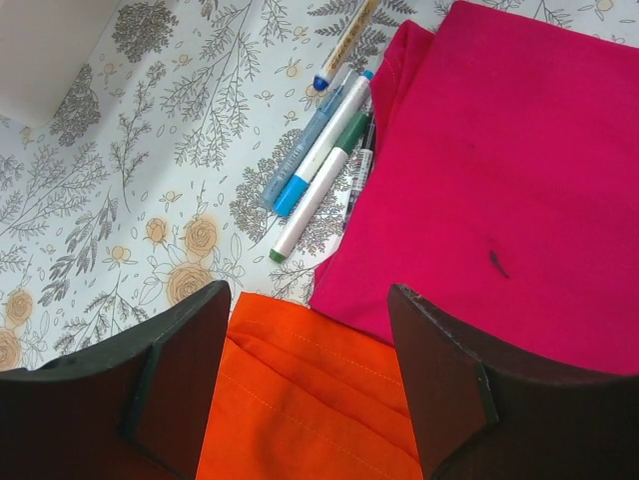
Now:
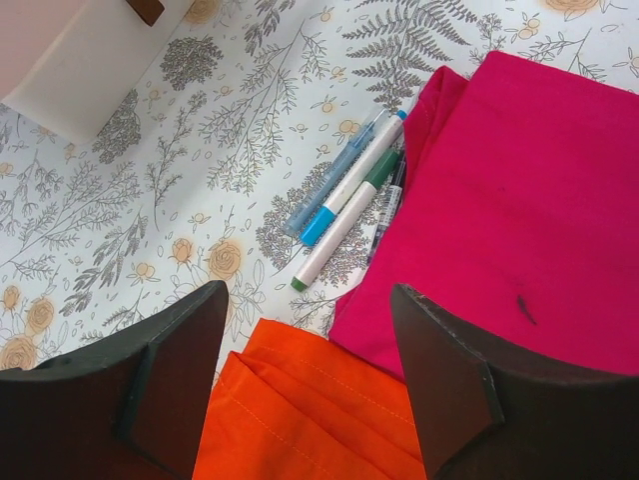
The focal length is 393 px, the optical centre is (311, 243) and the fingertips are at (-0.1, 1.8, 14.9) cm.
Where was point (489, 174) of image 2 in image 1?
[459, 132]
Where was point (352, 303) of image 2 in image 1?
[331, 270]
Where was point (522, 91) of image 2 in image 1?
[489, 42]
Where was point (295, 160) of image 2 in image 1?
[263, 129]
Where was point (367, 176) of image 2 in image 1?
[338, 141]
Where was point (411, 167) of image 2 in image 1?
[381, 129]
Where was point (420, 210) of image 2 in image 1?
[392, 173]
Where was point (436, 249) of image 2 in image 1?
[410, 211]
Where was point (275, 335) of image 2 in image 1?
[257, 308]
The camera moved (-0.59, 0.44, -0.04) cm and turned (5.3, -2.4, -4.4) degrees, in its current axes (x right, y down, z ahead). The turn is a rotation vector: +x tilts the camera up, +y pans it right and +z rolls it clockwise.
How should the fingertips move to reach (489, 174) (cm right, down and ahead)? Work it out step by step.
Match in image 1: (459, 132)
Lens distortion: small
Corrected for the turn = (459, 132) rotated by (-5.3, 2.4, 4.4) degrees = (482, 181)
Disparity in x = 482 - 489 = -7 px, too small to triangulate
Depth ~ 25.6 cm
Right of the camera = (x - centre x) * depth / focal length = (489 - 311) * 25.6 / 393 = 11.6 cm
Down from the camera = (y - centre y) * depth / focal length = (174 - 243) * 25.6 / 393 = -4.5 cm
From the fingertips = (right, down, depth) - fingertips = (11.6, -4.5, 25.6) - (-0.1, 1.8, 14.9) = (11.7, -6.3, 10.7) cm
Would the fingertips close on that exact spot? no
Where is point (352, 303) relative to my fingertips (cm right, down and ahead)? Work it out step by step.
Match in image 1: (331, 270)
Lens distortion: small
Corrected for the turn = (331, 270) rotated by (-5.3, 2.4, 4.4) degrees = (344, 309)
Disparity in x = 344 - 352 = -8 px, too small to triangulate
Depth ~ 25.4 cm
Right of the camera = (x - centre x) * depth / focal length = (352 - 311) * 25.4 / 393 = 2.6 cm
Down from the camera = (y - centre y) * depth / focal length = (303 - 243) * 25.4 / 393 = 3.9 cm
From the fingertips = (right, down, depth) - fingertips = (2.6, 3.9, 25.4) - (-0.1, 1.8, 14.9) = (2.7, 2.1, 10.5) cm
Would the fingertips close on that exact spot? no
